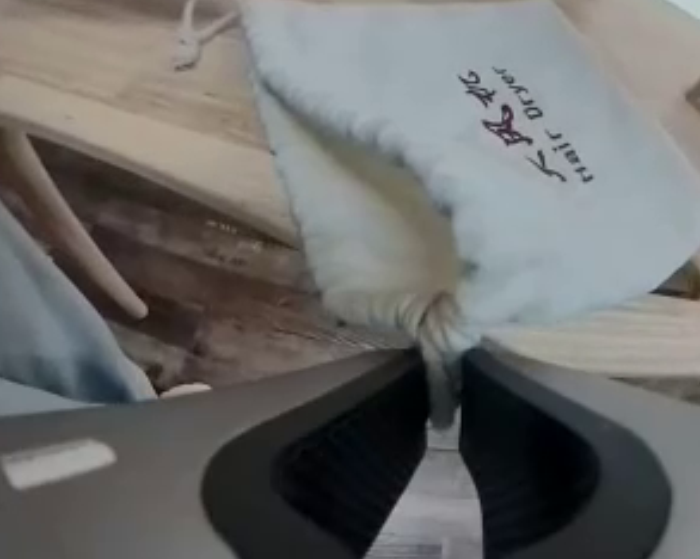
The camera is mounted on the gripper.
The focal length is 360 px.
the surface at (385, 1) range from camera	23 cm
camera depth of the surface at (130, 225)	89 cm
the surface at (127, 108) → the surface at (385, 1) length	20 cm
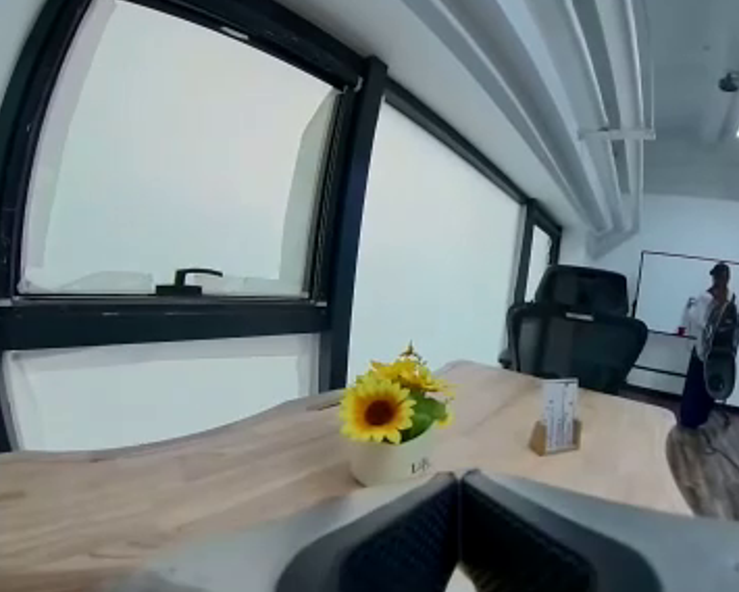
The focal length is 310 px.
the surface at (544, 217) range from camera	231 cm
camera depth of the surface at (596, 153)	149 cm
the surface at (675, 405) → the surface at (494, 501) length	383 cm
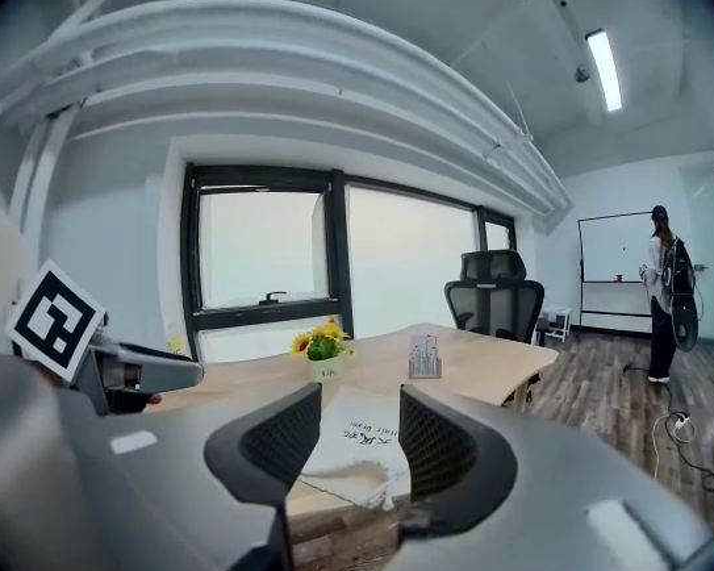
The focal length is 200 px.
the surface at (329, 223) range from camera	122 cm
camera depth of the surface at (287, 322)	115 cm
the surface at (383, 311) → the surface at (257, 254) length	93 cm
